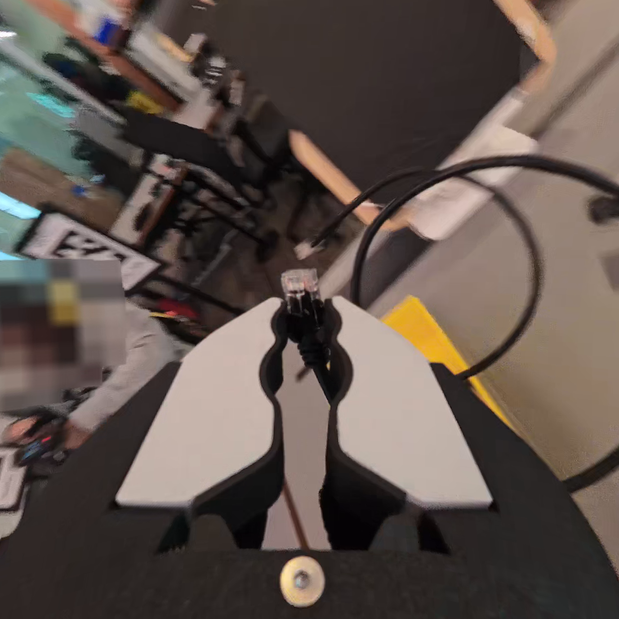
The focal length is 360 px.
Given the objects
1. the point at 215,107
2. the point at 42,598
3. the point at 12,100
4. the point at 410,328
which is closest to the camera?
the point at 42,598

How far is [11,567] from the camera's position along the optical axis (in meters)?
0.052

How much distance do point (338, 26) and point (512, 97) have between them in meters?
0.268

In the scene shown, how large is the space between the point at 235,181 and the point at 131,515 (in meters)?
1.848

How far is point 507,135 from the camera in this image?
67.2 centimetres

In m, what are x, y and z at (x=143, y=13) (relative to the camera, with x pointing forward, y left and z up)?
(3.162, 1.377, 2.441)

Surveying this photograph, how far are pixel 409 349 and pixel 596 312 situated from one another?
1.677ft

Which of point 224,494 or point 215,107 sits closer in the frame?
point 224,494

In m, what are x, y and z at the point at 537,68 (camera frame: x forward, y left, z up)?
(0.524, -0.317, 0.332)

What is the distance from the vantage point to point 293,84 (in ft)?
1.873

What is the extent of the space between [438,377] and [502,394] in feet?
1.641

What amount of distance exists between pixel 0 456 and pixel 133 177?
213.8 cm

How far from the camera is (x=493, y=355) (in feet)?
1.425

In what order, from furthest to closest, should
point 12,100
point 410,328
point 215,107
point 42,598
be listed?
point 12,100, point 215,107, point 410,328, point 42,598

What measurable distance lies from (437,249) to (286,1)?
17.84 inches

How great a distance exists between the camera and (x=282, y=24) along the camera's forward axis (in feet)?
1.835

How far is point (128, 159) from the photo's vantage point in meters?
1.839

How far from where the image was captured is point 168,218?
295.6cm

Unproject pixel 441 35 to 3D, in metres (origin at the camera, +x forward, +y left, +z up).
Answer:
(0.525, -0.183, 0.376)

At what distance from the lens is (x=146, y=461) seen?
0.068 meters

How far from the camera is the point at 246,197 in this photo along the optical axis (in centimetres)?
178.0

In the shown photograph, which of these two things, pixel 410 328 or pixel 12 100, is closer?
pixel 410 328
